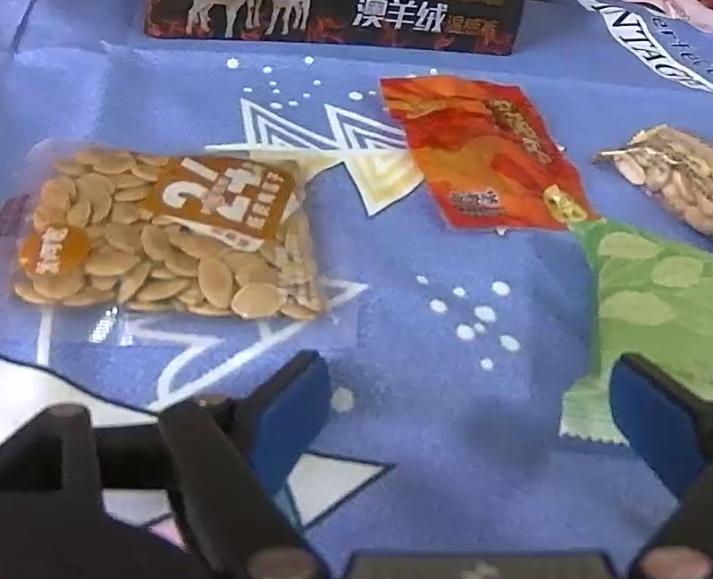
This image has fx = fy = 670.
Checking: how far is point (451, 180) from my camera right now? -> I'd estimate 236 mm.
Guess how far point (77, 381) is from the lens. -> Roughly 150 mm.
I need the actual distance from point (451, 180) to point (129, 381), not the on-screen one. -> Best guess: 136 mm.
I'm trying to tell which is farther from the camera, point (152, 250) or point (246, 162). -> It's point (246, 162).
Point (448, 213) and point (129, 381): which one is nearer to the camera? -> Looks like point (129, 381).
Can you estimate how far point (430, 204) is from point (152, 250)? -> Approximately 102 mm.
